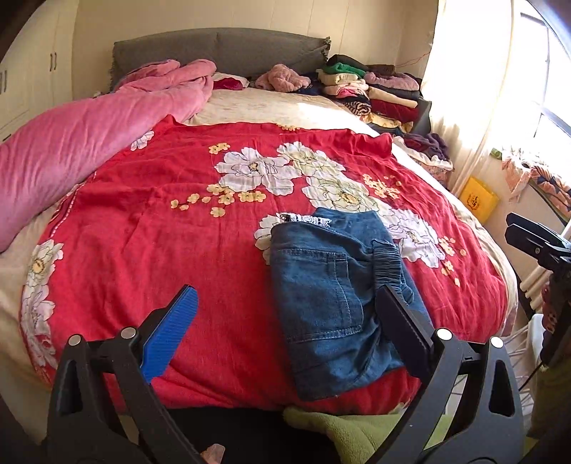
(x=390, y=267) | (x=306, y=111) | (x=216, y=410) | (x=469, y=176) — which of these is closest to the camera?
(x=216, y=410)

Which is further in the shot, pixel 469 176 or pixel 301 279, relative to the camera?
pixel 469 176

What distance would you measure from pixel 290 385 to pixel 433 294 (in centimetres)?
22.7

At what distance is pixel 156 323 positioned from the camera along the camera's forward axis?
7.0 cm

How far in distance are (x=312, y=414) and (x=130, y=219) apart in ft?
1.144

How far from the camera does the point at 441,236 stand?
36.5 centimetres

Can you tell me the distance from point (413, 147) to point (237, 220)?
5.445ft

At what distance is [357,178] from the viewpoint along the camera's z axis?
18.52 inches

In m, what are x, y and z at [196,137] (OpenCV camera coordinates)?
(-0.234, -0.240, 0.516)

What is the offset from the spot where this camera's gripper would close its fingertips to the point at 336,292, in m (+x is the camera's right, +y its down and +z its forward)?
(0.049, 0.026, 0.067)

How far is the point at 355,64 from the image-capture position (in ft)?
4.749

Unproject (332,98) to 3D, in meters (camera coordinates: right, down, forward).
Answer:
(0.395, -1.078, 1.582)

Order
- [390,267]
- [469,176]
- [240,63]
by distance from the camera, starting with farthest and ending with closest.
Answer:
[240,63] → [469,176] → [390,267]

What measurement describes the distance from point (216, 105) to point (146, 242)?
948mm

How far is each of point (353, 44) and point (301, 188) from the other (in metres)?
2.497

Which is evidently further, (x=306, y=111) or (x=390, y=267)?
(x=306, y=111)

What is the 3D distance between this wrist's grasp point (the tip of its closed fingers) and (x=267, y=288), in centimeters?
11.1

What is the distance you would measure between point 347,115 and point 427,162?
0.709 m

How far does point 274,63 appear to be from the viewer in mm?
1604

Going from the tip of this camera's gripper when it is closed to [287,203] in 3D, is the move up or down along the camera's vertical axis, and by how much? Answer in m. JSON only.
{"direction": "up", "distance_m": 0.073}

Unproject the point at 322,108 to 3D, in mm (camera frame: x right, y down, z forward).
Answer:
(225, -714, 1164)

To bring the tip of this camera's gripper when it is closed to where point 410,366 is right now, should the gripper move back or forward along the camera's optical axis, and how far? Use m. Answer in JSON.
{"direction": "back", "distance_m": 0.068}

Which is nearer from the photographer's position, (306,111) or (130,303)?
(130,303)

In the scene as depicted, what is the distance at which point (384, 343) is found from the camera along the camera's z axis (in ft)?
0.564

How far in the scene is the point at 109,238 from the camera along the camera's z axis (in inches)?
9.33

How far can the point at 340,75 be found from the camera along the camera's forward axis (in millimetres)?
1460

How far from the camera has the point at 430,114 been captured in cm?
148.6
